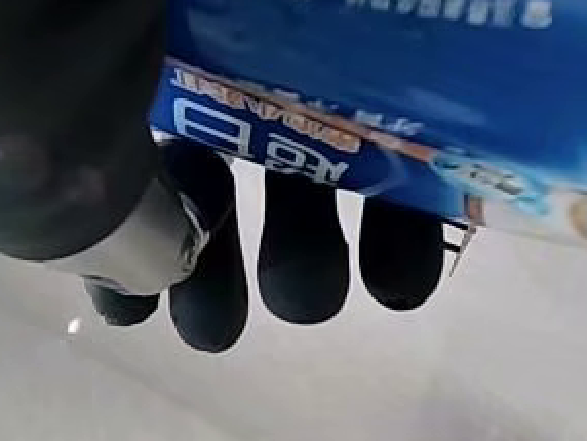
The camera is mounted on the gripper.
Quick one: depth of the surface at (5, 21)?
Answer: It's 60 mm away.
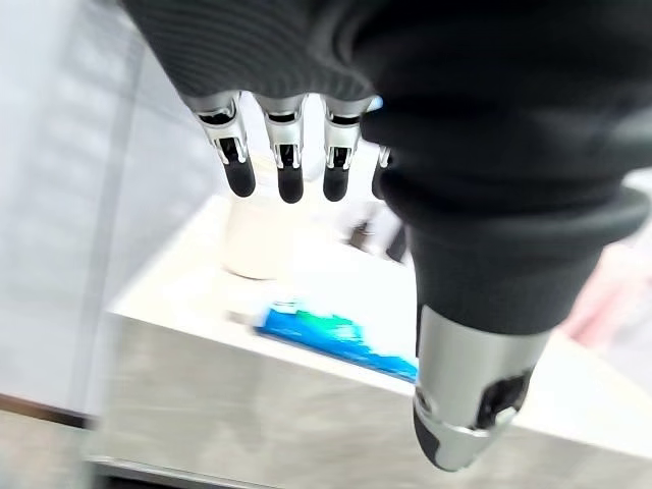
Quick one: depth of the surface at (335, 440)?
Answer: It's 319 mm away.
